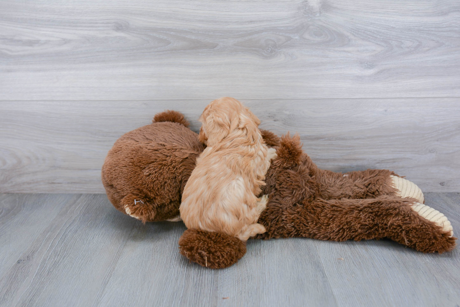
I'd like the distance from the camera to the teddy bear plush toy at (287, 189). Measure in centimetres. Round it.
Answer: 82
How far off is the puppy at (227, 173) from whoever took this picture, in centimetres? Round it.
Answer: 75
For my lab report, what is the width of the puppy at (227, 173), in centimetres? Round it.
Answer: 13
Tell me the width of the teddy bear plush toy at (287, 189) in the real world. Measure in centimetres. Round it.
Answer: 26
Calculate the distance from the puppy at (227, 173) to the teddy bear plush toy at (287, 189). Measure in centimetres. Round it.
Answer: 14
